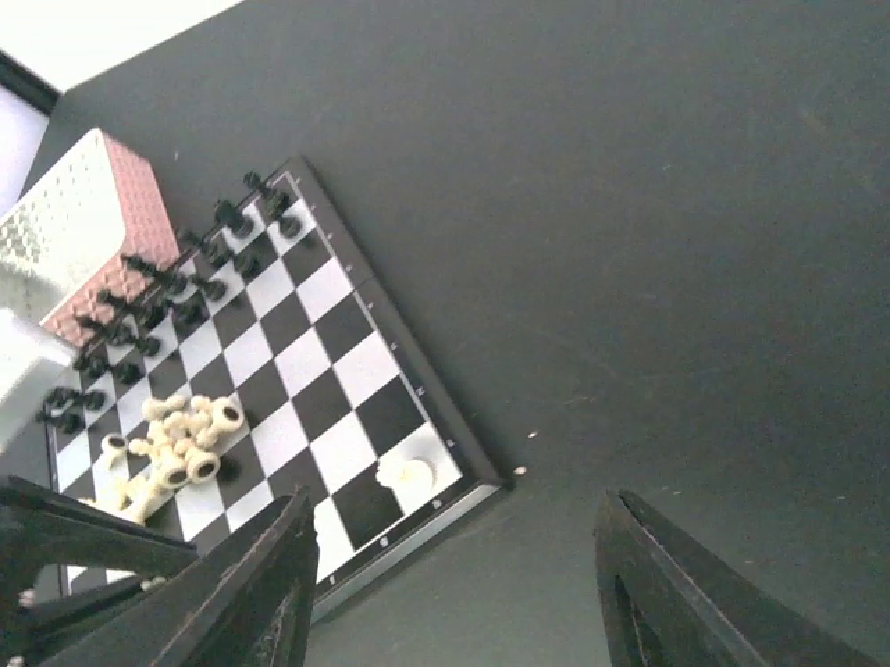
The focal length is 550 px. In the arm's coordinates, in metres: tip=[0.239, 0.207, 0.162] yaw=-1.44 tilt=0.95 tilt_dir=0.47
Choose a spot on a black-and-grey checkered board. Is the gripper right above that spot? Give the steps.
Black-and-grey checkered board: at (303, 341)
Where the gripper would land: (611, 556)
Offset right in the image: about -0.158 m
Offset up in the image: about 0.119 m
Image right, in the arm's axes = (cos(yaw), sin(yaw)) = (cos(-1.44), sin(-1.44)) = (0.130, -0.991)
Image up, in the arm's axes = (-sin(yaw), cos(yaw)) = (0.991, 0.130)
Move = offset right * image right + offset up * image up = -0.158 * (0.130, -0.991) + 0.119 * (0.991, 0.130) = (0.097, 0.172) m
Goal = tip + move = (0.239, 0.207) + (0.097, 0.172) = (0.336, 0.379) m
Distance to move = sqrt(0.097^2 + 0.172^2) = 0.197 m
Lined up (within 0.02 m)? 0.197 >= 0.02, so no
